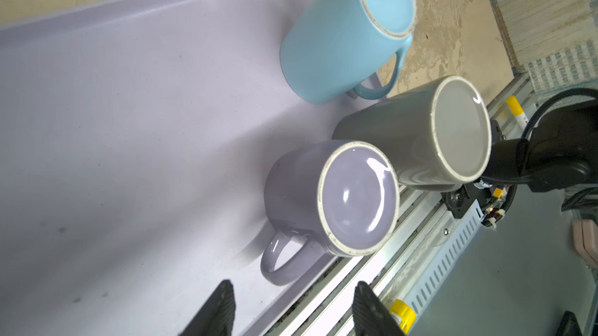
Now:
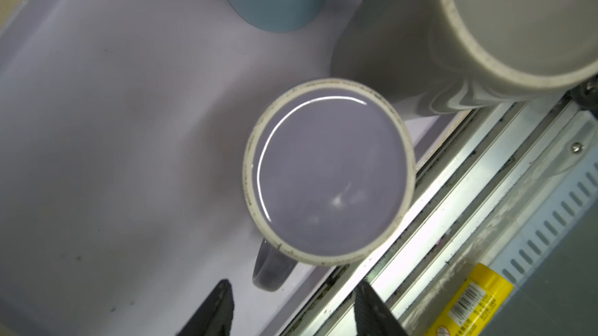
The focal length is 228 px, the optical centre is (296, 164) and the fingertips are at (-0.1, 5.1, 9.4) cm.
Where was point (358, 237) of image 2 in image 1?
[366, 242]
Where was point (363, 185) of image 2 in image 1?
[374, 210]
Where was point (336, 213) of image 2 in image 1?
[358, 222]
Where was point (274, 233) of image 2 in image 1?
[327, 224]
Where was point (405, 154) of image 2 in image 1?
[396, 199]
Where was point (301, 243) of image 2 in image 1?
[338, 234]
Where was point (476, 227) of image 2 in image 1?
[395, 274]
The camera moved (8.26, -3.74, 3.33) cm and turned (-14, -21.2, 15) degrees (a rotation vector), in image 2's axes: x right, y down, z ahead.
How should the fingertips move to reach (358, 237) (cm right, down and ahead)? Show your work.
Match in image 1: (366, 242)
Lens distortion: small
Corrected for the turn = (366, 242) rotated by (14, 21.2, -15) degrees = (484, 158)
Shift in x = 484 − 358 = 126 px
Pixels from centre = 484 − 296 = 188 px
Depth = (focal length × move right − pixels from centre × move ahead) / shift = (228 × 8.26 − 188 × 3.33) / 126 = (1883.28 − 626.04) / 126 = 1257.24 / 126 = 10.0 cm
Right of the camera ≈ 2.7 cm
Down from the camera ≈ 3.0 cm
From the fingertips = (right, down, depth) − fingertips = (2.7, 3.0, 10.0) − (-0.1, 5.1, 9.4) = (2.8, -2.1, 0.6) cm
Is that point where the fingertips would close? maybe
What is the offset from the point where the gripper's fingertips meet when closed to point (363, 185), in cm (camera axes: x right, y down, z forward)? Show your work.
Match in image 1: (374, 210)
Lens distortion: small
Corrected for the turn = (374, 210) rotated by (14, 21.2, -15) degrees = (490, 118)
Shift in x = 490 − 363 = 127 px
Pixels from centre = 490 − 296 = 194 px
Depth = (focal length × move right − pixels from centre × move ahead) / shift = (228 × 8.26 − 194 × 3.33) / 127 = (1883.28 − 646.02) / 127 = 1237.26 / 127 = 9.7 cm
Right of the camera = (x − centre x) × depth / focal length = (363 − 296) × 9.7 / 228 = 2.9 cm
Down from the camera = (y − centre y) × depth / focal length = (185 − 164) × 9.7 / 228 = 0.9 cm
From the fingertips = (right, down, depth) − fingertips = (2.9, 0.9, 9.7) − (-0.1, 5.1, 9.4) = (3.0, -4.2, 0.3) cm
Is that point where the fingertips would close? no
